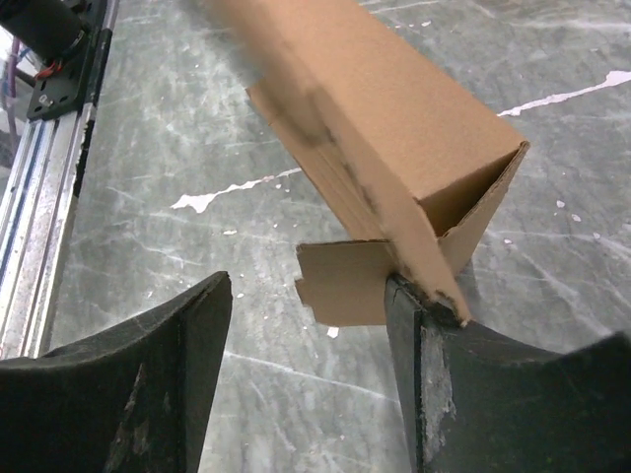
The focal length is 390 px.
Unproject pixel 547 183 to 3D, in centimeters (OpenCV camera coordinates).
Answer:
(12.8, -2.8, 21.9)

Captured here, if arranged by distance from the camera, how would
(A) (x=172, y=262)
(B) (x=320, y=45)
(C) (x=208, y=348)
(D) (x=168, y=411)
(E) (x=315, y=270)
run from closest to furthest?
(D) (x=168, y=411), (C) (x=208, y=348), (E) (x=315, y=270), (B) (x=320, y=45), (A) (x=172, y=262)

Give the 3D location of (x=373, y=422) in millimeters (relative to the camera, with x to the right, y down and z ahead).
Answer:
(26, 98, 200)

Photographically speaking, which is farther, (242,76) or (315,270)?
(242,76)

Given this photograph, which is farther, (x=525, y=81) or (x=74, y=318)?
(x=74, y=318)

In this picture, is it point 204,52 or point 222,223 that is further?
point 204,52

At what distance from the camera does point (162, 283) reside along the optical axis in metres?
0.279

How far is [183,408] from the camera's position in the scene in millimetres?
94

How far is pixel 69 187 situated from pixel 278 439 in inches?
11.73

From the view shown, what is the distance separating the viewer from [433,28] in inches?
11.41

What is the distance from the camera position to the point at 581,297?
0.192 m

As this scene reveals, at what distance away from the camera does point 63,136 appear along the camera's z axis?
15.38 inches

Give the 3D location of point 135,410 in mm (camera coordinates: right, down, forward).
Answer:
(-35, 33, 72)

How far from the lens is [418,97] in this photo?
0.157m

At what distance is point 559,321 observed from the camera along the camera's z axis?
19.1cm

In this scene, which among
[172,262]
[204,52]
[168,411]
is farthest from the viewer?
[204,52]

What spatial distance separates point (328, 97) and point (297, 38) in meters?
0.046

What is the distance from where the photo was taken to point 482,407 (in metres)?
0.062

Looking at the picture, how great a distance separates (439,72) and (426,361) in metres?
0.124

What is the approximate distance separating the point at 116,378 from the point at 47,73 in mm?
490

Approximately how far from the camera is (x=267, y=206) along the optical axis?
275mm

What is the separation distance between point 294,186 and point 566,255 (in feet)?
0.560

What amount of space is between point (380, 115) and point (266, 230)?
0.137 metres
